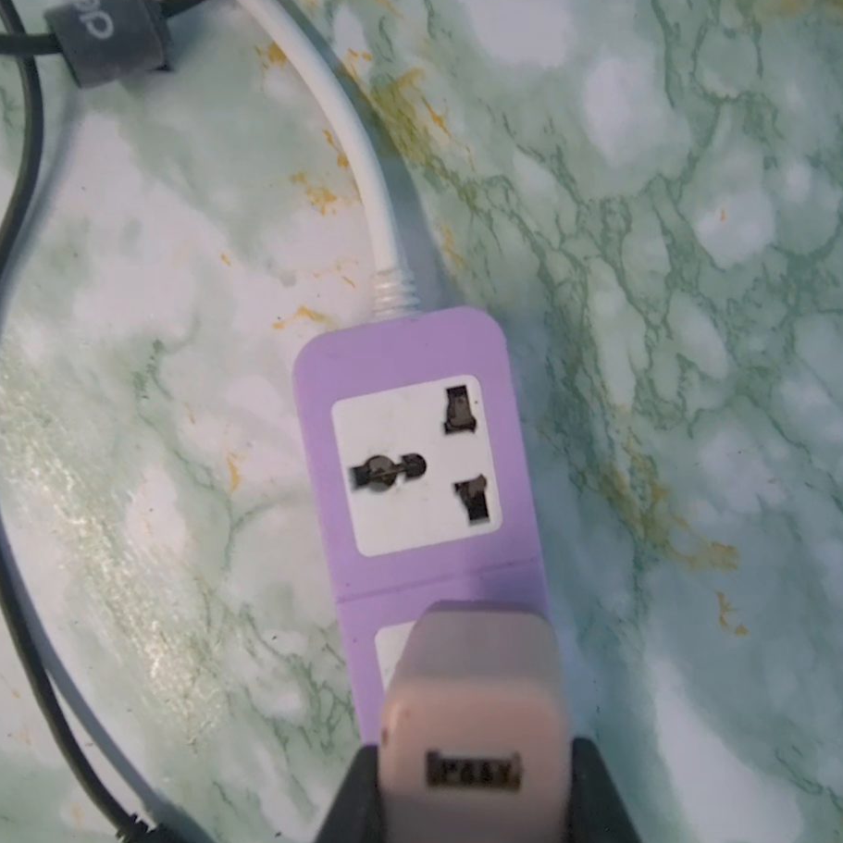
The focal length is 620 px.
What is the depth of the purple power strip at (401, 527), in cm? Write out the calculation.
Actual span ≈ 4.7 cm
Edge pixels: (323, 542), (532, 503)
Span in the image = √((532 - 323)² + (542 - 503)²) = 213 px
Depth = focal length × actual span / span in the image = 620 × 4.7 / 213 = 13.7 cm
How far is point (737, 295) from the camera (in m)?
0.164
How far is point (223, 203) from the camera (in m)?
0.159
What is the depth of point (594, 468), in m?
0.166
